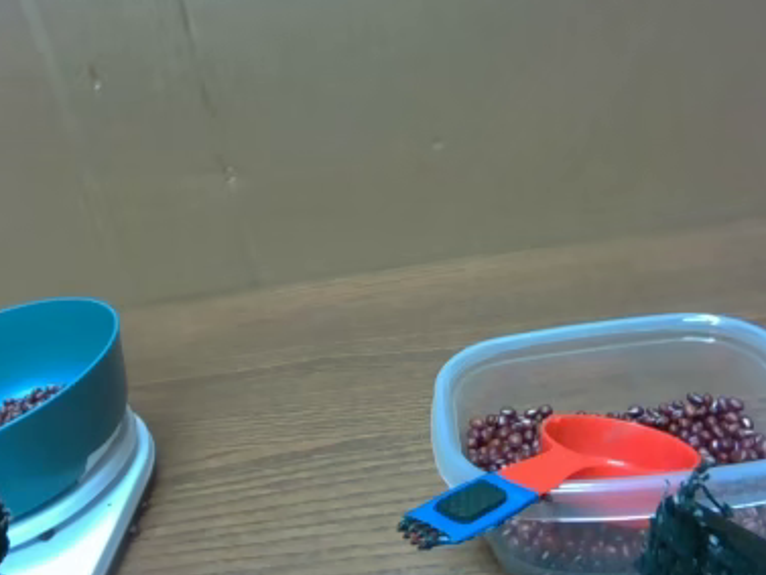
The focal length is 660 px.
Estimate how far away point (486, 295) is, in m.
0.546
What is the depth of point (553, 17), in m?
0.526
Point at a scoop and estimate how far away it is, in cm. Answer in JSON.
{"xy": [594, 448], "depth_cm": 28.2}
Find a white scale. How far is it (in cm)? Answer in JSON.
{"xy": [66, 541], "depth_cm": 34.8}
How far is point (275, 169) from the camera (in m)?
0.608
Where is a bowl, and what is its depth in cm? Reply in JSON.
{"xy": [43, 342], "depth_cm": 44.5}
